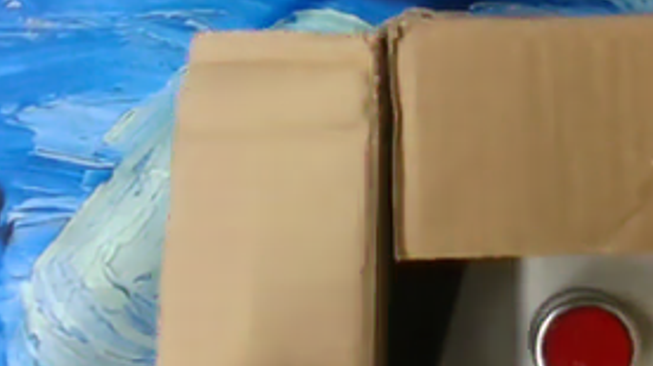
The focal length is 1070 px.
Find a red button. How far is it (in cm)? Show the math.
Position in the image: (583, 338)
Edges: (542, 350), (632, 350)
Apparent size = 632 - 542 = 90 px
Actual size ≈ 2.4 cm
Depth = focal length · actual size / apparent size = 1070 · 2.4 / 90 = 28.5 cm
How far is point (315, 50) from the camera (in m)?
0.257
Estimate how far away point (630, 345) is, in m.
0.289
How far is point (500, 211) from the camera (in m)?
0.254
